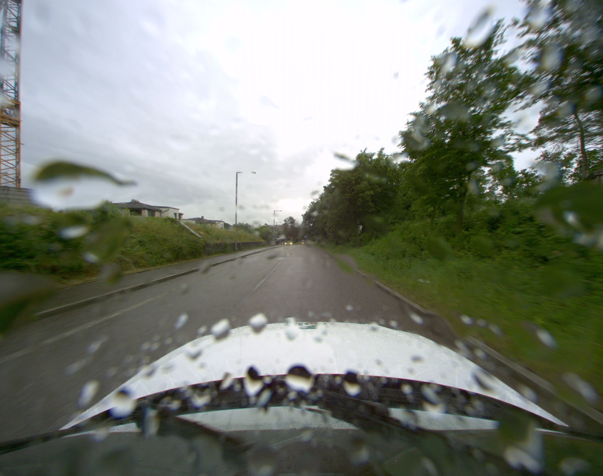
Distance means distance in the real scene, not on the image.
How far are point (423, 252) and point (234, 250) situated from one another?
18.7 meters

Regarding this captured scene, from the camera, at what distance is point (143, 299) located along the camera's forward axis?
5635mm

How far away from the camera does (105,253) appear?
8.50 meters

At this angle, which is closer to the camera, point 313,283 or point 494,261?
point 494,261

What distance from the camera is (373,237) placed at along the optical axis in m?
18.3

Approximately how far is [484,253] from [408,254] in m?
3.27

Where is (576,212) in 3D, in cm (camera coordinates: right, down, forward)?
(731, -64, 610)

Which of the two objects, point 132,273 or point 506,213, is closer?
point 506,213

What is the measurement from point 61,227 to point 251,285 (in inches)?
248

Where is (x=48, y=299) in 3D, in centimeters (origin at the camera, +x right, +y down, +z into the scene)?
(-735, 178, 646)

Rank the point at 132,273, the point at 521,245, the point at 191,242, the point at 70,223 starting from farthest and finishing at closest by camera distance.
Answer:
the point at 191,242 → the point at 132,273 → the point at 70,223 → the point at 521,245

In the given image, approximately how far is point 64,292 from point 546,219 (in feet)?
43.9

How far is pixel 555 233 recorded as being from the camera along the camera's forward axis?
5.85m

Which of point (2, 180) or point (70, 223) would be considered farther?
point (2, 180)

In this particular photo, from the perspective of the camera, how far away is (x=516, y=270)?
4.86m

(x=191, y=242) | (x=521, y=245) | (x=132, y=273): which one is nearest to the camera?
(x=521, y=245)

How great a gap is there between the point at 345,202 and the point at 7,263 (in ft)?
58.1

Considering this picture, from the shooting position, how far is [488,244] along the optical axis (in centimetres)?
645

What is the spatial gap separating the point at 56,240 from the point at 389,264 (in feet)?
36.7

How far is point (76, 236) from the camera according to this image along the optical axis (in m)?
7.27

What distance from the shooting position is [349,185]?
19162mm

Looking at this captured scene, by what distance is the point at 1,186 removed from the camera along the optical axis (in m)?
16.1

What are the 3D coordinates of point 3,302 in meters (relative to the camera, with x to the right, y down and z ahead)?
(-7.04, 1.51, 5.26)
